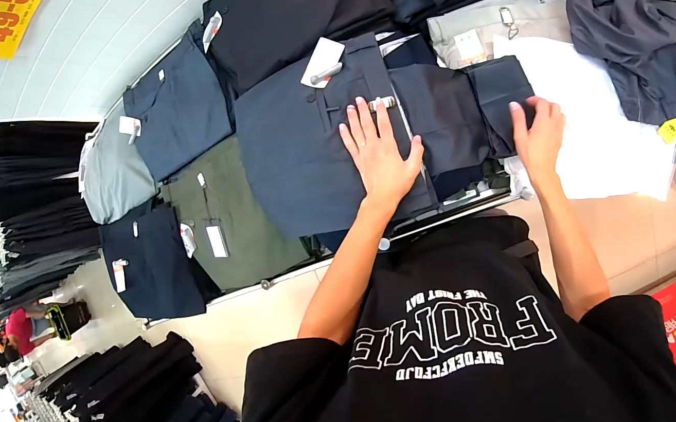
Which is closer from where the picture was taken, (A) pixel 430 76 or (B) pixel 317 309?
(B) pixel 317 309

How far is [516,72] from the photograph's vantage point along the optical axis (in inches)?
17.84

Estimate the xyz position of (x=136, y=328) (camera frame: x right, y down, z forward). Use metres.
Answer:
(-1.714, 0.902, 2.098)

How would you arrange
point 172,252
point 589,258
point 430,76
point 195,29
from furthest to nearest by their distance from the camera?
1. point 172,252
2. point 195,29
3. point 430,76
4. point 589,258

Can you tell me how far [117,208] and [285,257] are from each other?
0.553 meters

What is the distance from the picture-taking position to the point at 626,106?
1.263 feet

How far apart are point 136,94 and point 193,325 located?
1.597 meters

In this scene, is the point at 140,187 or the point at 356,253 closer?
the point at 356,253

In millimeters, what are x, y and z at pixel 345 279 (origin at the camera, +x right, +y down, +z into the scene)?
(10, 92, 420)

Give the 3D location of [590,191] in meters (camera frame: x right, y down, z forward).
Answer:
(0.477, -0.049, 0.465)

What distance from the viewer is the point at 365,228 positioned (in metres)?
0.448

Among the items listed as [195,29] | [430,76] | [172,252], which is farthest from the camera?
[172,252]

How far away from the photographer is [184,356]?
1.758 meters

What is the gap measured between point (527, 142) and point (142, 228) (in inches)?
35.27

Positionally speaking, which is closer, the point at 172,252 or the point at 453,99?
the point at 453,99

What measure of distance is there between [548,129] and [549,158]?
0.047 metres

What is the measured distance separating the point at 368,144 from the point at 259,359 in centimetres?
34.3

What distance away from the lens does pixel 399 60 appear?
481 millimetres

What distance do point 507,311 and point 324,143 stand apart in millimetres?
369

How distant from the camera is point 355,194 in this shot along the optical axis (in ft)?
1.675

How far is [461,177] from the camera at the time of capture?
19.88 inches

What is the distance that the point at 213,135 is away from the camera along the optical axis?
0.658m

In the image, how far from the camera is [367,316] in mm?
368
